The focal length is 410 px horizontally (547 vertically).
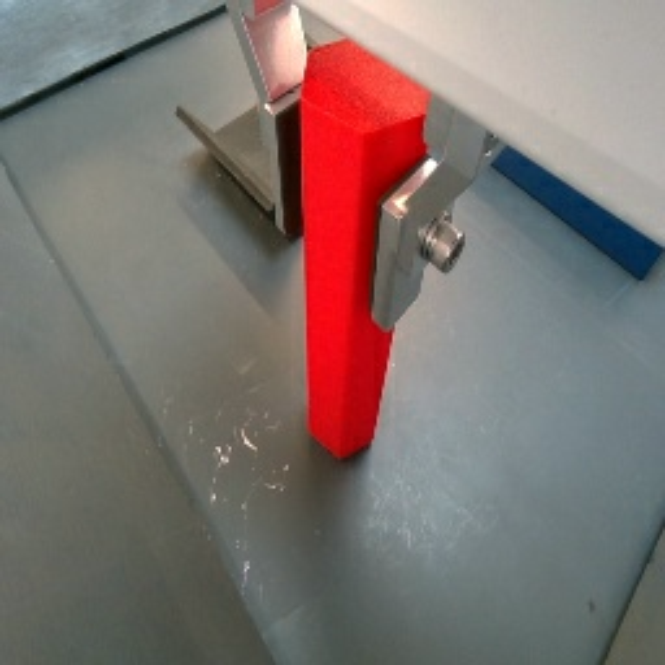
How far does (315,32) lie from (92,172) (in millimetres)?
256

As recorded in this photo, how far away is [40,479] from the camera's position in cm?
16.8

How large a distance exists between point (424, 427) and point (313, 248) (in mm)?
123

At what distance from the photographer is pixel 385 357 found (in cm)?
19.0

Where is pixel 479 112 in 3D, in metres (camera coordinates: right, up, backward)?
(0.027, 0.029, -0.072)

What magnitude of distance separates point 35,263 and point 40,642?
19.7 cm

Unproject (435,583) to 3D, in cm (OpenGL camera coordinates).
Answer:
(5.4, -9.2, -19.7)

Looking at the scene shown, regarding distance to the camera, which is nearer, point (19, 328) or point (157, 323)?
point (19, 328)

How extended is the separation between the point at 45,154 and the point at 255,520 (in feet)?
1.030

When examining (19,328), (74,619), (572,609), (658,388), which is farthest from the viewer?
(658,388)

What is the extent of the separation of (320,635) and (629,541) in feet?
0.527

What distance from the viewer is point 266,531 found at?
0.209 m

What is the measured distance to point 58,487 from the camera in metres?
0.170

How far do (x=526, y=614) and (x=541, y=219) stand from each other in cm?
21.5

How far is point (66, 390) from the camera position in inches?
8.16

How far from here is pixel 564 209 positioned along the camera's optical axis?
0.303m

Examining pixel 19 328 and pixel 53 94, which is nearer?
pixel 19 328

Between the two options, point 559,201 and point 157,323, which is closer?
point 157,323

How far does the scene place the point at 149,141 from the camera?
35.6 centimetres

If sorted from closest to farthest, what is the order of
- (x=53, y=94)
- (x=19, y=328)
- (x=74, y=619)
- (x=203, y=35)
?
1. (x=74, y=619)
2. (x=19, y=328)
3. (x=53, y=94)
4. (x=203, y=35)

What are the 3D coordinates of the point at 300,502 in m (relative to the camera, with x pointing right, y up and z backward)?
(-0.013, -0.068, -0.215)

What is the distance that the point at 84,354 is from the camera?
0.233 meters

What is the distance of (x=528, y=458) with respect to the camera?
0.225 meters
